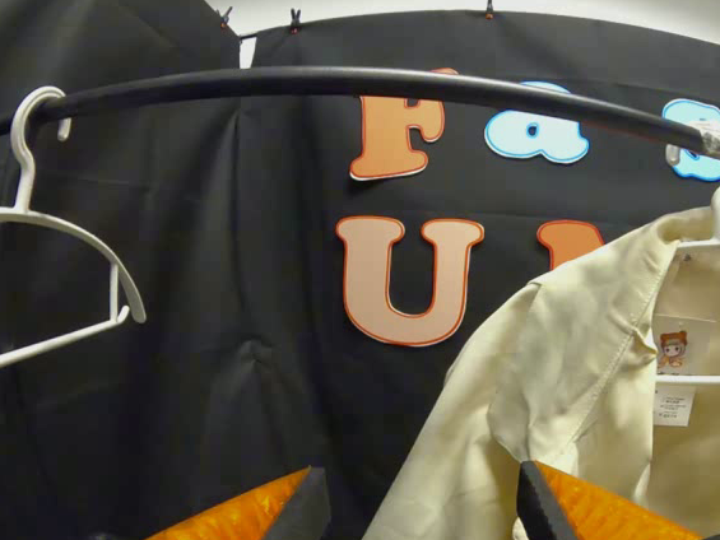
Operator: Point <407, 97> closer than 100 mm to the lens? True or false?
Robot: False
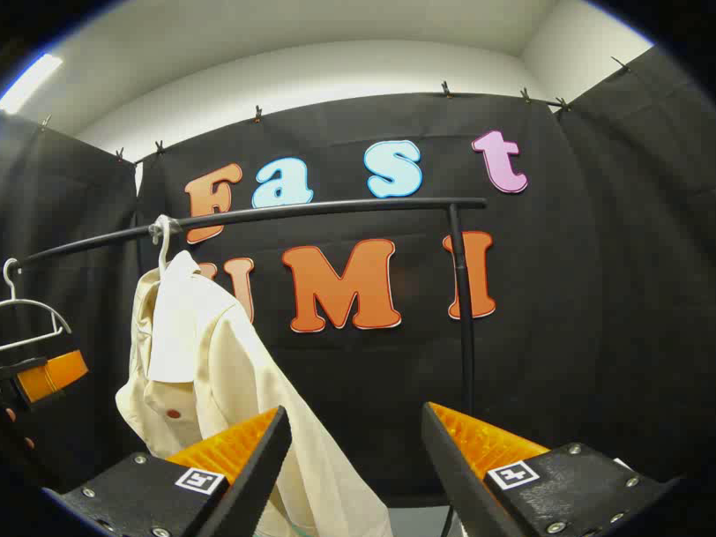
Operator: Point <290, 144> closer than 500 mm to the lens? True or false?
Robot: False
